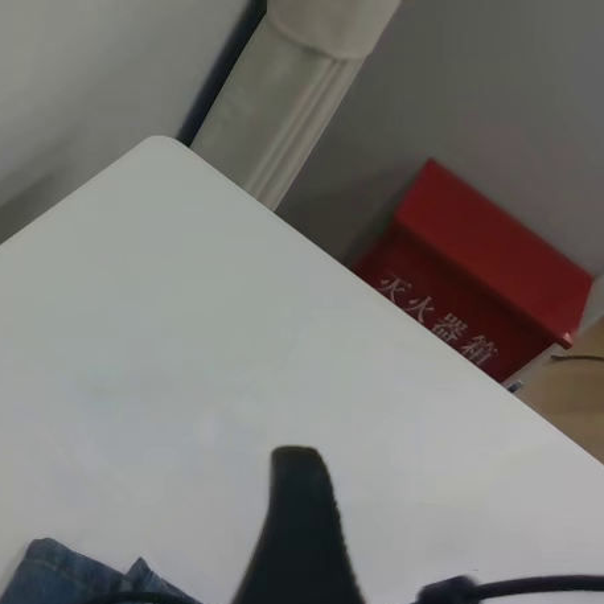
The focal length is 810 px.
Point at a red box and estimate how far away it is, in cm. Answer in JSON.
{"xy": [479, 284], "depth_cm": 141.9}
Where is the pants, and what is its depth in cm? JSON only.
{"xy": [57, 587], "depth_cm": 50.2}
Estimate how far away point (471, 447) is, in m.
0.739
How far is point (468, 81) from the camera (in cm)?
140.5
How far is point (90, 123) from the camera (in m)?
0.849
